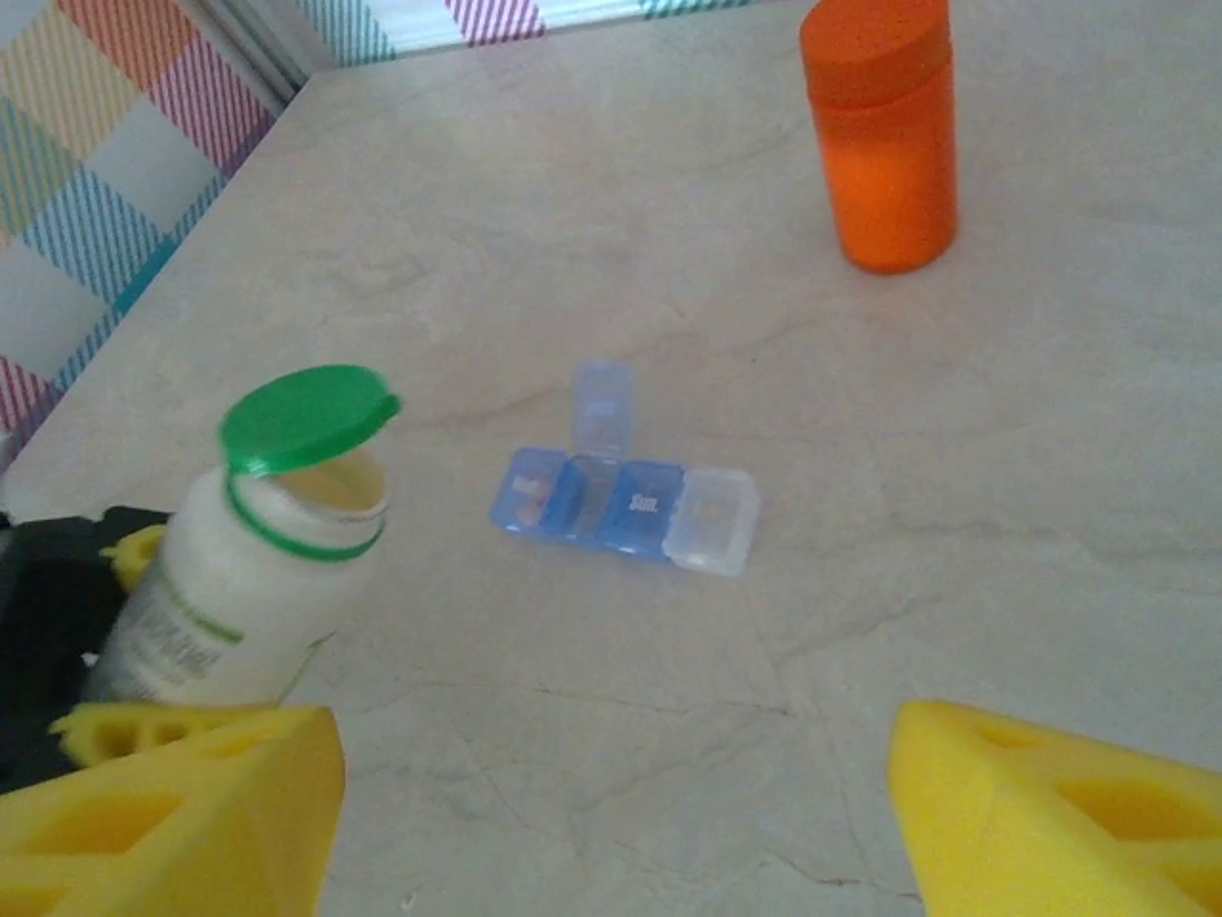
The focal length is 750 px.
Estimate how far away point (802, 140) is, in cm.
40.6
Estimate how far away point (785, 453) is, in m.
0.315
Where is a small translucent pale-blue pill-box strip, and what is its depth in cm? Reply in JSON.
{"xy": [627, 501], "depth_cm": 30.8}
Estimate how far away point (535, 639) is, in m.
0.319
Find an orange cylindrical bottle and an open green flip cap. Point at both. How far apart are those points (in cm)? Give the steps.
Orange cylindrical bottle: pixel (879, 138), depth ≈ 27.8 cm
Open green flip cap: pixel (306, 419), depth ≈ 17.0 cm
Difference in the image plane ≈ 20.3 cm
Depth difference = 27.8 - 17.0 = 10.8 cm
Distance = sqrt(difference in the image plane^2 + depth difference^2) = sqrt(20.3^2 + 10.8^2) = 23.0 cm
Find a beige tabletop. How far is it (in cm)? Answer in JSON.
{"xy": [993, 478], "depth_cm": 27.5}
